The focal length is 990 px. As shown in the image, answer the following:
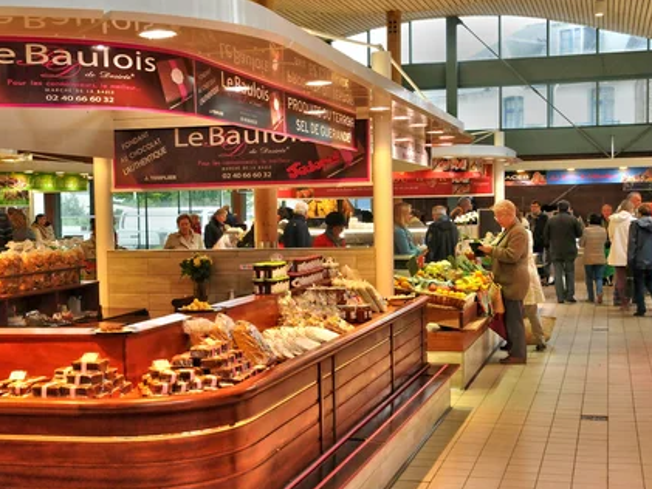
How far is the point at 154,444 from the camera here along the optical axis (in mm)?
4041

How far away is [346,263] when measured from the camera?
9.79 metres

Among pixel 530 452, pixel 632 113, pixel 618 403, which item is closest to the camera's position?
pixel 530 452

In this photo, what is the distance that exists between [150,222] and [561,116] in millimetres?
11896

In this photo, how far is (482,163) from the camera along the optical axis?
20.9 metres

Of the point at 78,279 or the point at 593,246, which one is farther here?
the point at 593,246

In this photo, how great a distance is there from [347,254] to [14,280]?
10.9 feet

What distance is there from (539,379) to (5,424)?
699 centimetres

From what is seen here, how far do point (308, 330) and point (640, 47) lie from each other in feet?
78.2

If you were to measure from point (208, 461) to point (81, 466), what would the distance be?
1.73 ft

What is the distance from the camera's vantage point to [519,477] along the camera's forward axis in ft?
21.1

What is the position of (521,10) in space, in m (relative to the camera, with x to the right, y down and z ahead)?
(4.50, -5.42, 23.36)

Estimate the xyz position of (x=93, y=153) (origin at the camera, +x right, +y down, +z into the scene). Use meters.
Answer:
(-2.28, -0.89, 9.66)

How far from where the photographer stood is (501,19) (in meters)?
28.1

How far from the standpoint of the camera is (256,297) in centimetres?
651

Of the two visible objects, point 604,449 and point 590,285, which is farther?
point 590,285

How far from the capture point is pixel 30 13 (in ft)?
15.1

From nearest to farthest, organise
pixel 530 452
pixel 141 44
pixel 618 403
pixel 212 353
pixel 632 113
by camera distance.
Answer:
pixel 212 353 → pixel 141 44 → pixel 530 452 → pixel 618 403 → pixel 632 113

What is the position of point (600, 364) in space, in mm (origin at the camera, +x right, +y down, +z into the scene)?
(3002, 1318, 11022)

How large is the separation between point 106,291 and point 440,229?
6.18 meters

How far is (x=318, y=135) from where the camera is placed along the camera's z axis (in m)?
8.60

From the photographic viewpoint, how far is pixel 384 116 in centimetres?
980
